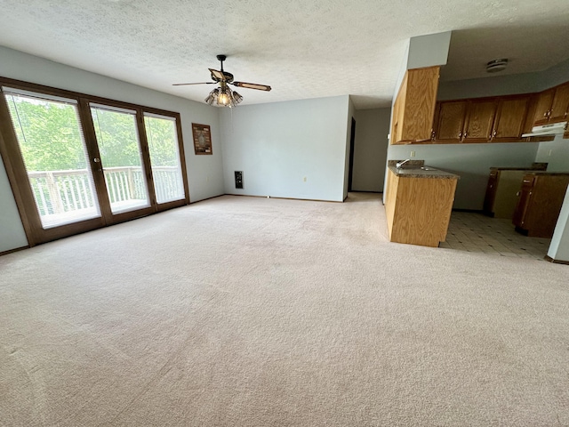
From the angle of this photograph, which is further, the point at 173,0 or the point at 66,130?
the point at 66,130

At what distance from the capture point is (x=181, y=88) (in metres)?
4.36

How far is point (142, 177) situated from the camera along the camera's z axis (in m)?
4.34

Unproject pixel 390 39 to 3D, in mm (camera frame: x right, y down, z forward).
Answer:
(1210, -1980, 2475)

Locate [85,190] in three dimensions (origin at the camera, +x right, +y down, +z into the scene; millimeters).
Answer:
(-3291, -375, 3598)

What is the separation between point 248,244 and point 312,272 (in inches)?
42.9

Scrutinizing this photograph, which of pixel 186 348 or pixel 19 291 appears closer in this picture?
pixel 186 348

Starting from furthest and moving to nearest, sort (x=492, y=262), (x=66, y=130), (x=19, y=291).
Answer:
(x=66, y=130) → (x=492, y=262) → (x=19, y=291)

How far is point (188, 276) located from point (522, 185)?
4904mm

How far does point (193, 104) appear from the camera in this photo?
5289 millimetres

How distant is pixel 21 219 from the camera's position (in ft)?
9.30

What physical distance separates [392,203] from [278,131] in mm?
3606

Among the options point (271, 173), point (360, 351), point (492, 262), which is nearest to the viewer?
point (360, 351)

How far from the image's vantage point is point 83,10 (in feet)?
6.42

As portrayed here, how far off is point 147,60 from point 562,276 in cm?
549

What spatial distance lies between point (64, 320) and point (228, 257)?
1.41 m

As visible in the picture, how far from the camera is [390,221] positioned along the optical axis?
3178 mm

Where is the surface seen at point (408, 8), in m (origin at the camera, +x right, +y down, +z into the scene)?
(1.11, -1.83, 1.94)

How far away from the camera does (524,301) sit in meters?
1.79

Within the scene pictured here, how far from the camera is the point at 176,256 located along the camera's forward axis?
2625 millimetres

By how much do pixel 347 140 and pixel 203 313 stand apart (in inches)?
190

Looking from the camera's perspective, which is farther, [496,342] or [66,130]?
[66,130]

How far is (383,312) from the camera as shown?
5.49 ft
